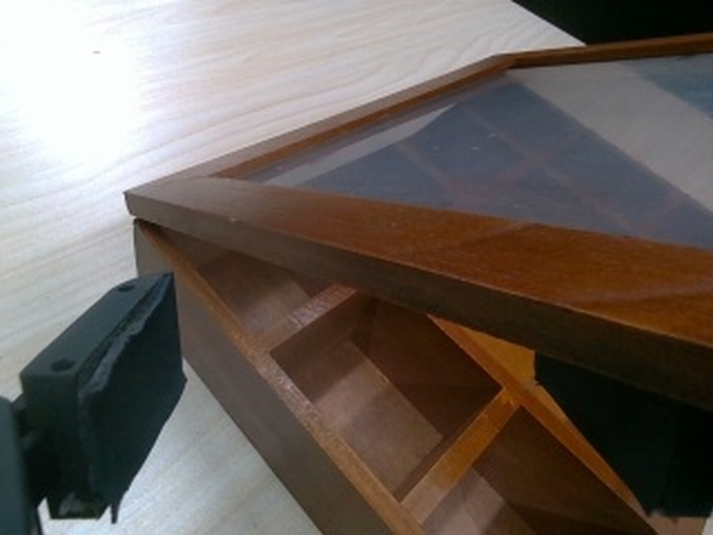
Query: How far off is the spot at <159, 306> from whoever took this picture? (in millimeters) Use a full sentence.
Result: The depth of the spot at <159, 306> is 82mm.
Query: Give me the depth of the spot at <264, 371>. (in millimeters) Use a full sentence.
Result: From the viewpoint of this photo, the spot at <264, 371> is 141mm away.
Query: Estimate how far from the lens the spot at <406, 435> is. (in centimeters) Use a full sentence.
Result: The z-distance from the camera to the spot at <406, 435> is 19.9cm.
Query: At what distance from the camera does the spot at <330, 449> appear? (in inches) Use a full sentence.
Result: Relative to the camera, the spot at <330, 449> sits at a depth of 5.2in.
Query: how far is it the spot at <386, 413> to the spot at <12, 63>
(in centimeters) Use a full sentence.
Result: A string stretched from the spot at <386, 413> to the spot at <12, 63> would measure 29.6cm.
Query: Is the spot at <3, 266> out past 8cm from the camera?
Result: yes
